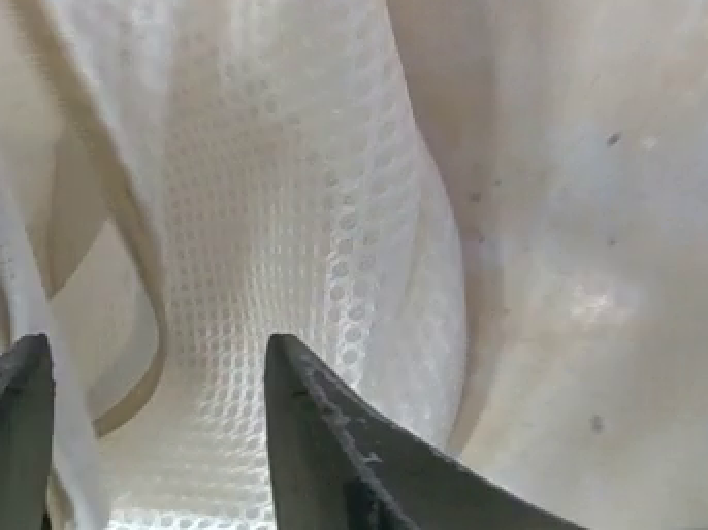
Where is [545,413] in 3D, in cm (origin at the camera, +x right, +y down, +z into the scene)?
(3.6, 2.9, 18.6)

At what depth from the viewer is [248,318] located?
168mm

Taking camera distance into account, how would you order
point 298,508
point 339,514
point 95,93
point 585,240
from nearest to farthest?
point 339,514 → point 298,508 → point 95,93 → point 585,240

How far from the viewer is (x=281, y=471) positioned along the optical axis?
12.0 centimetres

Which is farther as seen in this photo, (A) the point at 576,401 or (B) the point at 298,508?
(A) the point at 576,401

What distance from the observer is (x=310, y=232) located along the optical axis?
0.16 metres

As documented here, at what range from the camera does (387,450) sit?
0.10 m

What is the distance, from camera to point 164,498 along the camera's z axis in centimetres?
17.7

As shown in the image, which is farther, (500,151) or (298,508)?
(500,151)

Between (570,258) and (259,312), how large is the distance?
0.190ft

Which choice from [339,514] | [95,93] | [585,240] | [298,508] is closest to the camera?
[339,514]

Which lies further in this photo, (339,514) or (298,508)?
(298,508)

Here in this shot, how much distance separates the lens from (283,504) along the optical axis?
0.381ft

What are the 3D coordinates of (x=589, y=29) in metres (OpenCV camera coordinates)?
(0.039, -0.040, 0.161)

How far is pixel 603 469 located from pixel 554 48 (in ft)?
0.26

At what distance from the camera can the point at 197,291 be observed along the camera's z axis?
0.545ft

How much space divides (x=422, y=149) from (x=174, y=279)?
0.05 metres

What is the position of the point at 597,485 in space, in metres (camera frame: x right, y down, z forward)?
(0.045, 0.042, 0.184)

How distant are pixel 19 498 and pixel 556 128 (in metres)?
0.11

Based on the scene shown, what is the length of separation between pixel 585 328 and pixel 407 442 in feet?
0.28

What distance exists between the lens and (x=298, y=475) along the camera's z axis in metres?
0.11

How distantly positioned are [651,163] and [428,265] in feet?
0.14

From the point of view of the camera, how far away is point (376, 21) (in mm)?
162
